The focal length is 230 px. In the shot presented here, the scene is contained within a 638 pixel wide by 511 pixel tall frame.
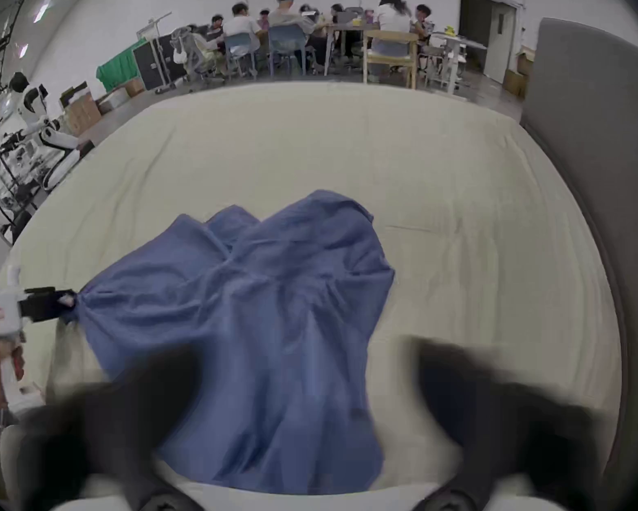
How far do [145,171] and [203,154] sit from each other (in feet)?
0.58

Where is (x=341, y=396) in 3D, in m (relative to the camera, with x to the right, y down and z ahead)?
(0.024, 0.140, 0.205)

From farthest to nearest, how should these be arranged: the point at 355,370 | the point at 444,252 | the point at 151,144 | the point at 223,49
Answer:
the point at 223,49
the point at 151,144
the point at 444,252
the point at 355,370

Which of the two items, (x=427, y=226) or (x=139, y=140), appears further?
(x=139, y=140)

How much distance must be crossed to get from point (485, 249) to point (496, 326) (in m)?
0.12

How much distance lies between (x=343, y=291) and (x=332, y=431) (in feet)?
0.50

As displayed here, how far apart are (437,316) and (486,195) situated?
0.28m

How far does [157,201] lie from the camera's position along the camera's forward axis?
38.7 centimetres

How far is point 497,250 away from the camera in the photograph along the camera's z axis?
0.974ft

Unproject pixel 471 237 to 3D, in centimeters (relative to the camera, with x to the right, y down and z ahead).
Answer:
(23.8, -2.5, 31.2)

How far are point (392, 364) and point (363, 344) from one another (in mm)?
40

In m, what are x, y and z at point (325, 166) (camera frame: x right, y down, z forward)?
(0.013, -0.166, 0.413)

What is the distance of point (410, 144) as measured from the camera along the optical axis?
17.91 inches

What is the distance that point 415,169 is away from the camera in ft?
1.32

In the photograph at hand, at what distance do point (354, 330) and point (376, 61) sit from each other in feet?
8.50

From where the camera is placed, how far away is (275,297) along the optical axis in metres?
0.26

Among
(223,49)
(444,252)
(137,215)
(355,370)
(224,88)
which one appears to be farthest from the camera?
(223,49)

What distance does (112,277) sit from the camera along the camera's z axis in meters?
0.28

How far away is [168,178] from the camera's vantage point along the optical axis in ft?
1.40

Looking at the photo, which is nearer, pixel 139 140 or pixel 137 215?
pixel 137 215

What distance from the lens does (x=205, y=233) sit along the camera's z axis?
0.32 metres

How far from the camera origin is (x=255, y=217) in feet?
1.13

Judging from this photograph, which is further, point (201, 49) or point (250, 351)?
point (201, 49)
